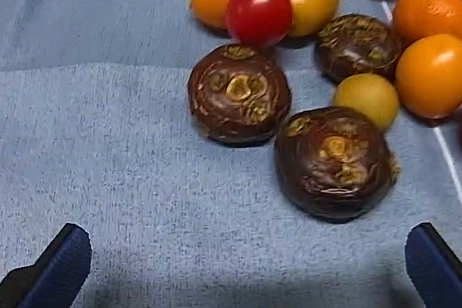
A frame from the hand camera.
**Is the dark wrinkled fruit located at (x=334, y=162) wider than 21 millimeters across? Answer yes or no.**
Yes.

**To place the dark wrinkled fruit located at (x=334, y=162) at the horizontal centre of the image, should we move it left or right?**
Left.

